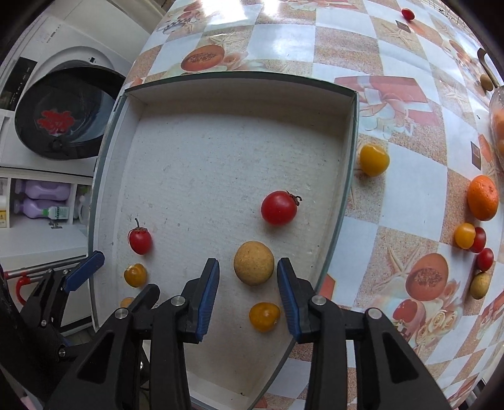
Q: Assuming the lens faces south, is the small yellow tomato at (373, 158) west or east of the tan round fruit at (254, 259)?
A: west
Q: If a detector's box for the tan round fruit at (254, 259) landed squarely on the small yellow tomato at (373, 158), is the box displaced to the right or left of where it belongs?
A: right
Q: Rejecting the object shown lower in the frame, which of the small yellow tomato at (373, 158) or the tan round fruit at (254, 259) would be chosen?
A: the small yellow tomato
